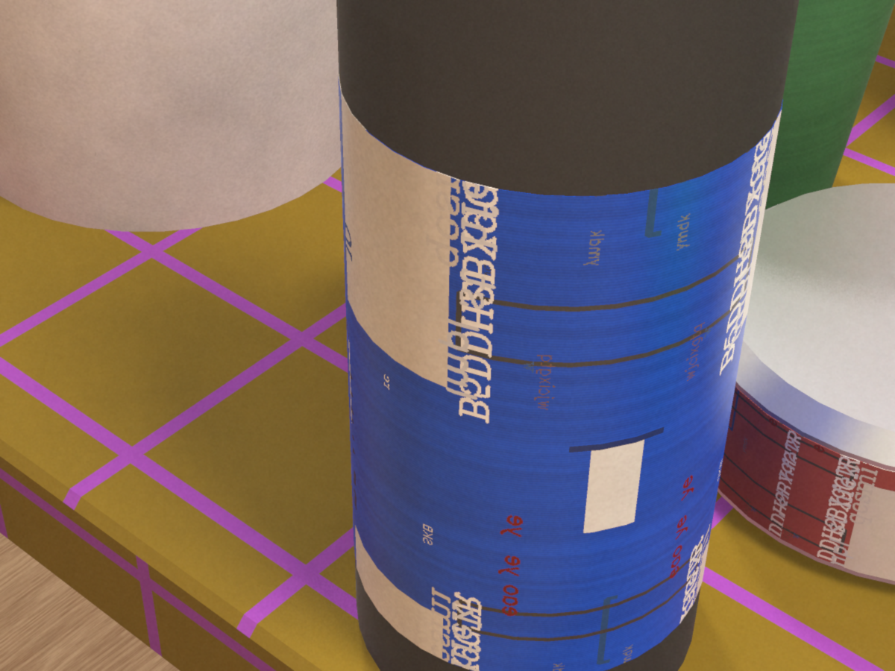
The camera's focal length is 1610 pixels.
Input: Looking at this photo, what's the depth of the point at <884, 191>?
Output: about 32.1 centimeters
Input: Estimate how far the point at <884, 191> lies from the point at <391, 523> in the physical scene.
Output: about 13.6 centimeters
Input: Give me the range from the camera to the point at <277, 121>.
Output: about 35.6 centimeters
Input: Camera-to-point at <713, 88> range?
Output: about 18.9 centimeters
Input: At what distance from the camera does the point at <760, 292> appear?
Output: about 29.5 centimeters
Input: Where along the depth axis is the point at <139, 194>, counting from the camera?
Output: about 35.8 centimeters
